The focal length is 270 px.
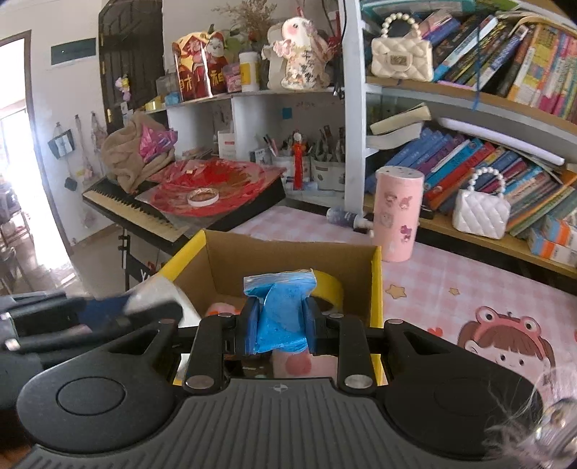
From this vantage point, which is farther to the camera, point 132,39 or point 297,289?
point 132,39

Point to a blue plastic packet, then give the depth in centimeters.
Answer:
(280, 314), 12.4 centimeters

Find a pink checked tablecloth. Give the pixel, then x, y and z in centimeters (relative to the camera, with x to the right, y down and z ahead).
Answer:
[451, 274], at (32.0, 6.5, 42.2)

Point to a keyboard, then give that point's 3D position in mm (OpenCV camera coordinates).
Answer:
(144, 213), at (-386, -76, 711)

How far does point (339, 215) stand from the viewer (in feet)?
1.95

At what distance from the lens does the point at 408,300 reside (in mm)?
382

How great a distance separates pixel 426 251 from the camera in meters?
0.49

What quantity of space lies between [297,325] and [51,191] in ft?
8.56

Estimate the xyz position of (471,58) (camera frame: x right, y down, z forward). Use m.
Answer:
(0.384, -0.360, 0.337)

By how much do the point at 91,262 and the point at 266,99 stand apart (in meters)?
1.98

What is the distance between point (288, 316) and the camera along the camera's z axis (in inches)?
4.84

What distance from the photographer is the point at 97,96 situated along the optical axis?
179.0 cm

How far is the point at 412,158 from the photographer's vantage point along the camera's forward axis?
0.54 meters

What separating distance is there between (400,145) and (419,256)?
0.26m

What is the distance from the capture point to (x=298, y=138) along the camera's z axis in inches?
23.89

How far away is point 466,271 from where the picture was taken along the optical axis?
0.42 m

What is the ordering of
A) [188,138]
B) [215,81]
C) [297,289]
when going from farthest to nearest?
[188,138] > [215,81] > [297,289]

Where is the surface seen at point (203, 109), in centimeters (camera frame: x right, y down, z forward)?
(-33.5, -58.6, 107.9)

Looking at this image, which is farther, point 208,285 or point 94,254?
point 94,254

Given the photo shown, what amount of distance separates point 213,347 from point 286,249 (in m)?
0.27

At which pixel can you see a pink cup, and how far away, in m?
[397,213], 0.423 m
